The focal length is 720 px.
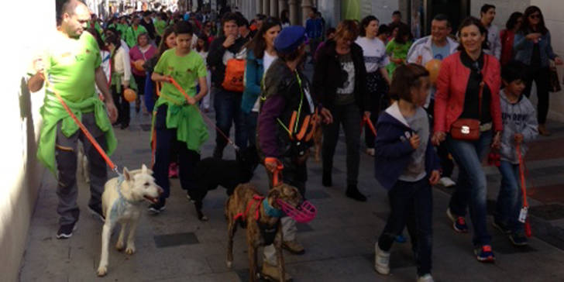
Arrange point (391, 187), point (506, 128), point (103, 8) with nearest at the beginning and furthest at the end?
1. point (391, 187)
2. point (506, 128)
3. point (103, 8)

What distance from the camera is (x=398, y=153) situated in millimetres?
4770

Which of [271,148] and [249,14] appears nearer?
[271,148]

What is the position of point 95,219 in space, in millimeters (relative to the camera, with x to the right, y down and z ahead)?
(-1741, 735, 6703)

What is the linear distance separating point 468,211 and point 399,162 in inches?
93.5

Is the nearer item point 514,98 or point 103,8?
point 514,98

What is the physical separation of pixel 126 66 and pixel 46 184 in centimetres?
402

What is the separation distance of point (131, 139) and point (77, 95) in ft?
16.7

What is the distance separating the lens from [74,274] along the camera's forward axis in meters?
5.33

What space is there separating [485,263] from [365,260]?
3.01 feet

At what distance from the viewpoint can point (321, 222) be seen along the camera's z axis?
660cm

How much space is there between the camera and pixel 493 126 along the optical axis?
5.71m

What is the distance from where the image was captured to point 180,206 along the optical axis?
23.6ft

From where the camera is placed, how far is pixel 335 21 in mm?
25094

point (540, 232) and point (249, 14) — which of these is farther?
point (249, 14)

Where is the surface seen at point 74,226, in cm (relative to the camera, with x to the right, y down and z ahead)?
(-182, 75, 631)

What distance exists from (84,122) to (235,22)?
8.23 feet

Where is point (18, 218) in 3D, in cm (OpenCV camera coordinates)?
(-209, 61, 570)

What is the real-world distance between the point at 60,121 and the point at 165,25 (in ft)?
76.9

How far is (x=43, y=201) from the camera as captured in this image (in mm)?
7426

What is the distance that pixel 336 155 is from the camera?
31.7ft

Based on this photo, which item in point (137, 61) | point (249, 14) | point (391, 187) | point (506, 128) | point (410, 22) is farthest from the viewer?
point (249, 14)

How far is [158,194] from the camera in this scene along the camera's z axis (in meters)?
5.42
